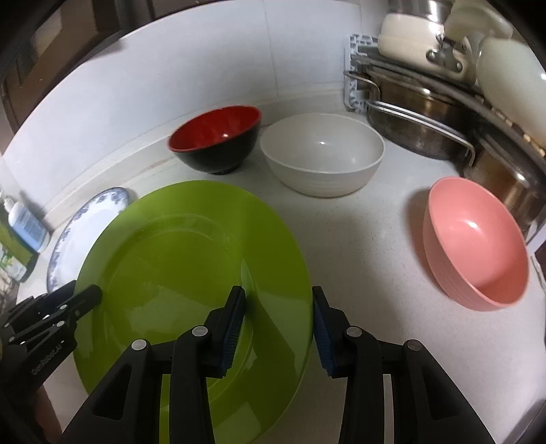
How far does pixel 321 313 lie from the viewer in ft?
0.283

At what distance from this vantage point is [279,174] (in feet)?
0.606

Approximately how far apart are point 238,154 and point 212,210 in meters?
0.093

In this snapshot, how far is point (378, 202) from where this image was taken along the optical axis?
0.191 metres

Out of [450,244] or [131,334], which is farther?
[450,244]

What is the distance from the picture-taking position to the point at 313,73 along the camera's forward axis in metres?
0.274

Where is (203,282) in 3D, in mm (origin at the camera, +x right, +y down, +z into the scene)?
(-48, 32, 131)

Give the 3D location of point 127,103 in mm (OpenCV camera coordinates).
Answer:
(-218, -192, 206)

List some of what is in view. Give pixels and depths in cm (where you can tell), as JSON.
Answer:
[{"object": "pink bowl", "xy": [478, 243]}, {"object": "green plate", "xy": [177, 273], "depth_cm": 13.7}]

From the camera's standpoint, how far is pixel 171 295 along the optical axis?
0.425 ft

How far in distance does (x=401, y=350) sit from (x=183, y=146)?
0.279m

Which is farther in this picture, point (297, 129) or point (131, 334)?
point (297, 129)

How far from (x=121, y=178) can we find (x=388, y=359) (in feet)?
1.304

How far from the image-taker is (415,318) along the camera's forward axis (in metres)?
0.122

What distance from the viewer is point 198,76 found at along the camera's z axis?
0.225 metres

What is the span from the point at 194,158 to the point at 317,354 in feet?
0.668

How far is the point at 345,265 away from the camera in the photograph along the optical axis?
0.516 ft

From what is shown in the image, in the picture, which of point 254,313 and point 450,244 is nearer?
point 254,313
